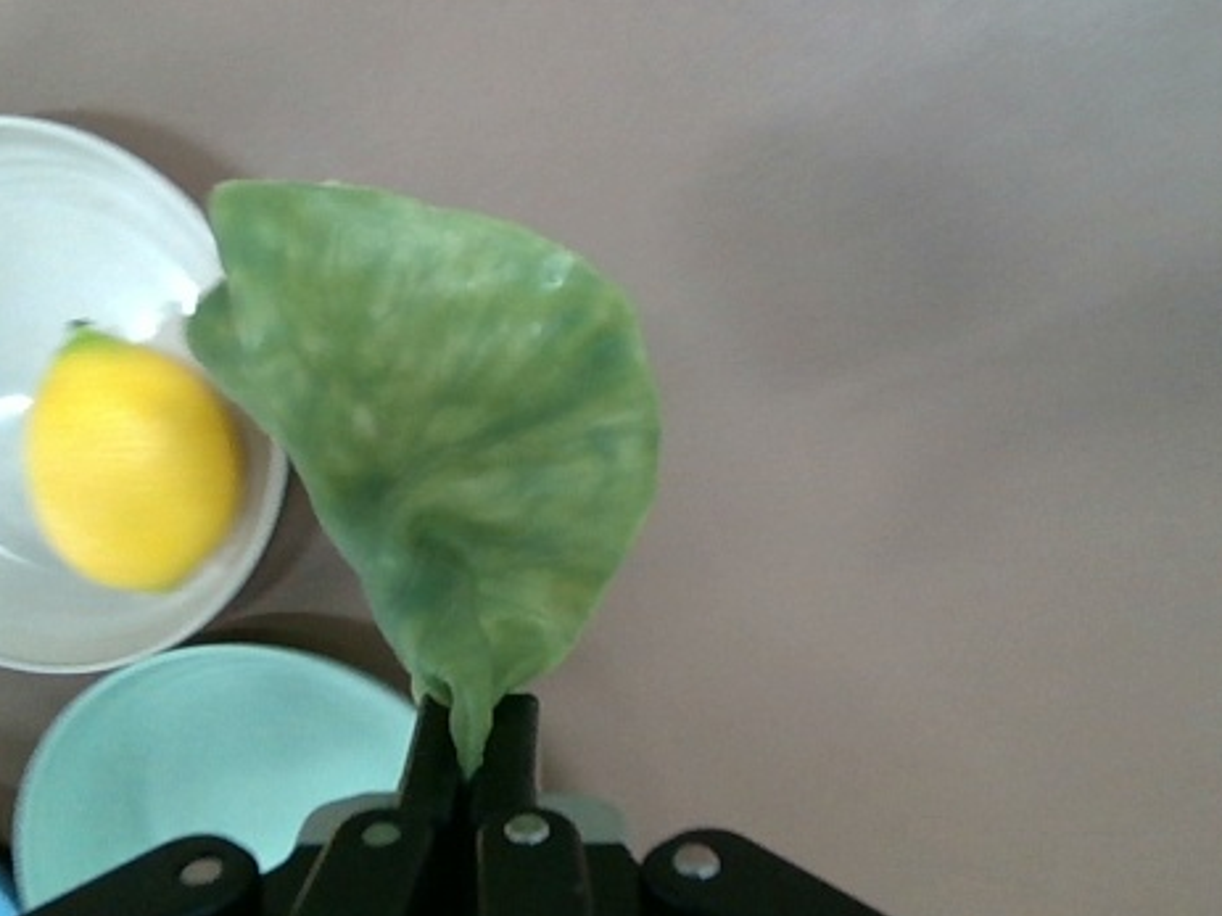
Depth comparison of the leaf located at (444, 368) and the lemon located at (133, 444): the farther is the lemon.
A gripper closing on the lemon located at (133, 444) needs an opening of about 6.7 cm.
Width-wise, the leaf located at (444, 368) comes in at 6.0 cm.
